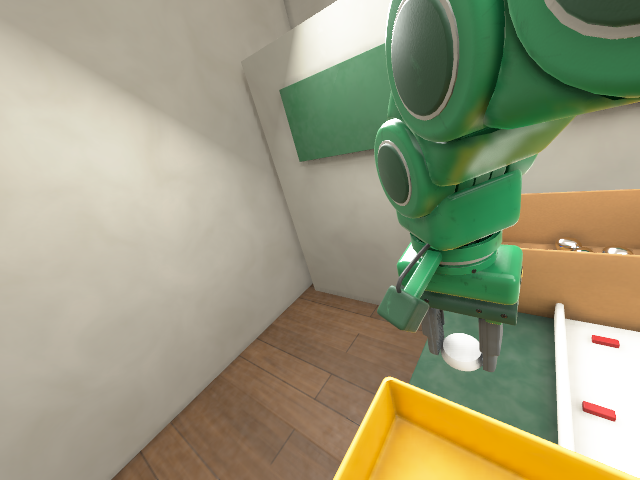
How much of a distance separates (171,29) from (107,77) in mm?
497

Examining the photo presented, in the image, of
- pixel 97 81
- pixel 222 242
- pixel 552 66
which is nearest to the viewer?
pixel 552 66

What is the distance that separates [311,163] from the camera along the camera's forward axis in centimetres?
180.6

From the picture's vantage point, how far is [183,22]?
5.089 feet

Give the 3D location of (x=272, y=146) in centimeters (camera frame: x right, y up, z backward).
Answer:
(-35.3, 69.5, -194.3)

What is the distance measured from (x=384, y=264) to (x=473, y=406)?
128.1 cm

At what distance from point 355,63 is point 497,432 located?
1483mm

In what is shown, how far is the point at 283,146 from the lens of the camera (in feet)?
6.170

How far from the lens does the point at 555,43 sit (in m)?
0.067

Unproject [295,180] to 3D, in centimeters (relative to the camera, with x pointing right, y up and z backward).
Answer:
(-18.5, 44.9, -197.0)

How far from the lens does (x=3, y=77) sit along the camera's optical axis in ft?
3.433

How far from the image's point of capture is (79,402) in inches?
50.60

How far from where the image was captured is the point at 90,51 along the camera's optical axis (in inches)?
48.89

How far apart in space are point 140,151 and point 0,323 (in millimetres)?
957

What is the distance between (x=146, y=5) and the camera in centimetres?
140.4

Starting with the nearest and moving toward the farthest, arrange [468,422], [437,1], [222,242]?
[437,1] → [468,422] → [222,242]

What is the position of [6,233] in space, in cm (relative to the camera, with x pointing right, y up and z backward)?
(-129.0, 2.7, -107.6)

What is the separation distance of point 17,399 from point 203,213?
1.173 metres

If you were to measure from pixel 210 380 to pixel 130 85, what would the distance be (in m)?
1.859

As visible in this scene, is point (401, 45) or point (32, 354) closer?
point (401, 45)

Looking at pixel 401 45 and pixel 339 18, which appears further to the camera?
pixel 339 18

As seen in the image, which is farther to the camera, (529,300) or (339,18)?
(339,18)

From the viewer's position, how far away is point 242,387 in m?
1.717
